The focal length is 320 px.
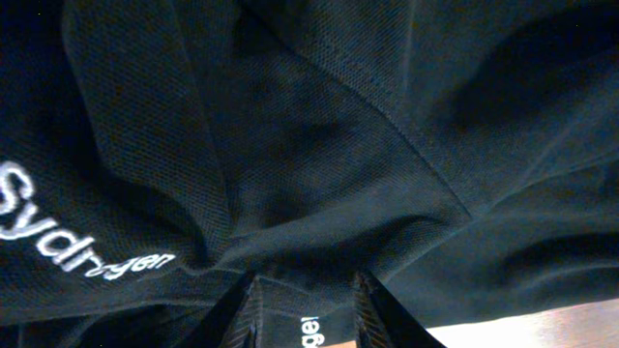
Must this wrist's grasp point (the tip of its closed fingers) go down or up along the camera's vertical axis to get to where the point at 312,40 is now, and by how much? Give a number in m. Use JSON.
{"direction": "up", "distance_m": 0.070}

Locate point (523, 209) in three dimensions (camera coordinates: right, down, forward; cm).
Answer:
(10.8, 1.8, 15.7)

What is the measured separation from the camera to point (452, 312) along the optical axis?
0.610 feet

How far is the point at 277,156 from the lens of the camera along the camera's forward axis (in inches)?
3.94

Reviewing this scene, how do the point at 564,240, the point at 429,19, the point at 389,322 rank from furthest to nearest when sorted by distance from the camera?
1. the point at 564,240
2. the point at 429,19
3. the point at 389,322

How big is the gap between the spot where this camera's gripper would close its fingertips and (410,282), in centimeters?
9.2

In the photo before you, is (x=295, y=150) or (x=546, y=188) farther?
(x=546, y=188)

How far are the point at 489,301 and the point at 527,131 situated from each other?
117 mm

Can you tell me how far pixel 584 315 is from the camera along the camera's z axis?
0.752 feet

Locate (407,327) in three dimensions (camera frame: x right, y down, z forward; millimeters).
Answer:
(19, 30, 61)

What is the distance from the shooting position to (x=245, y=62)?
0.090 metres

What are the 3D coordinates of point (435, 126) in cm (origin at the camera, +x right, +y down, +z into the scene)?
(4.5, -1.7, 11.2)

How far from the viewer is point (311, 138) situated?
0.100 metres

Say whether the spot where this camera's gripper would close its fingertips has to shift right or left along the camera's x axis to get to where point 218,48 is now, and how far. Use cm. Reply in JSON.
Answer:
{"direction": "left", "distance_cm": 2.4}

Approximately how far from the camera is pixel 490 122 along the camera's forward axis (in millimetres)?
116

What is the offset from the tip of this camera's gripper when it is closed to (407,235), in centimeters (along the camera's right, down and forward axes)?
(4.2, -0.8, 3.7)

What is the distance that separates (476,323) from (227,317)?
8.01 inches

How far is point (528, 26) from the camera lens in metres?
0.112

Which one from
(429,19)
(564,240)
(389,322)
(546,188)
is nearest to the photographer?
(389,322)

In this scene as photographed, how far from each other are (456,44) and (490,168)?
1.85 inches

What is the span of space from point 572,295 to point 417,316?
105 mm

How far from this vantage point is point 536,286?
0.615ft

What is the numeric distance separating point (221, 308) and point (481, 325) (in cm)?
20.7

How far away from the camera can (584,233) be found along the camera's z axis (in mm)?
184

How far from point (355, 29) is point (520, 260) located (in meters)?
0.170

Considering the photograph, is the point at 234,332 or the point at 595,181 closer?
the point at 234,332

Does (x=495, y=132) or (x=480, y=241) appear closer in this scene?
(x=495, y=132)
